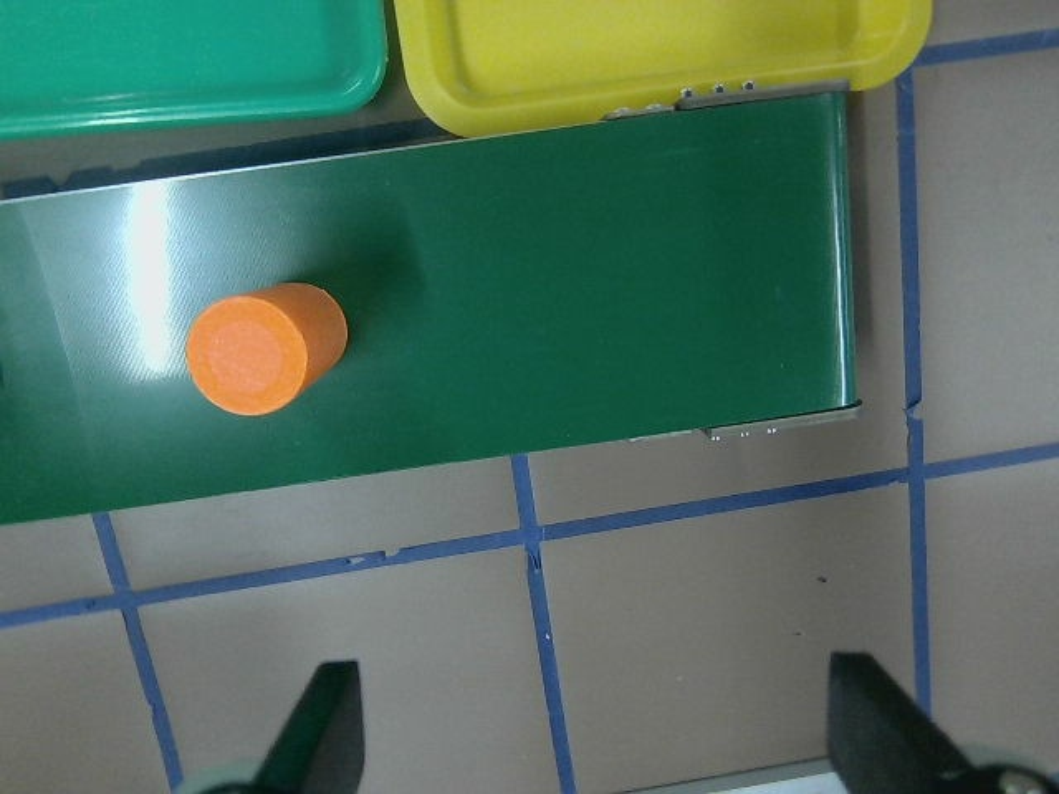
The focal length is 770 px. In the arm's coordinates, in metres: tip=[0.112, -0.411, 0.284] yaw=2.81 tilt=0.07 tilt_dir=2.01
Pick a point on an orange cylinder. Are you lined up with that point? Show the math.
Orange cylinder: at (262, 346)
Spot straight below the gripper: (537, 449)
Error right in the image ~ -0.105 m
Error up in the image ~ 0.060 m
Image right, in the arm's axes = (cos(yaw), sin(yaw)) = (cos(2.81), sin(2.81)) = (-0.946, 0.326)
Image up, in the arm's axes = (-sin(yaw), cos(yaw)) = (-0.326, -0.946)
Move = error right * image right + error up * image up = -0.105 * (-0.946, 0.326) + 0.060 * (-0.326, -0.946) = (0.080, -0.091) m
Target = tip + move = (0.112, -0.411) + (0.080, -0.091) = (0.192, -0.502) m
Distance to move = sqrt(0.080**2 + (-0.091)**2) = 0.121 m
Lined up (within 0.02 m)? 0.121 >= 0.02, so no
